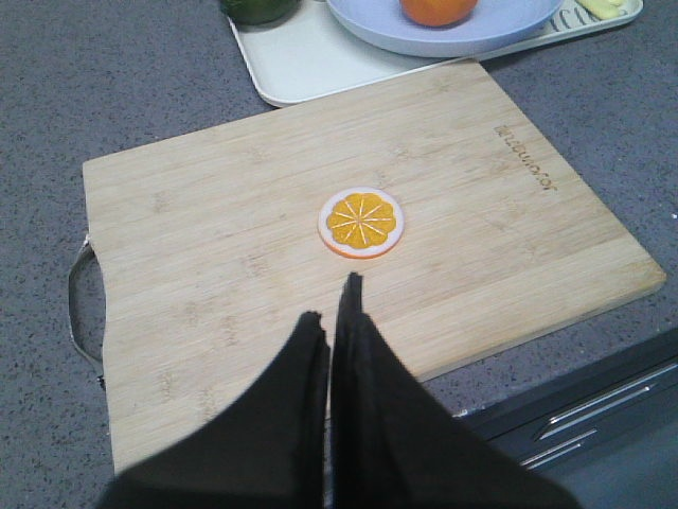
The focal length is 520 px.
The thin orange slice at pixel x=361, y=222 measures 5.6 centimetres across.
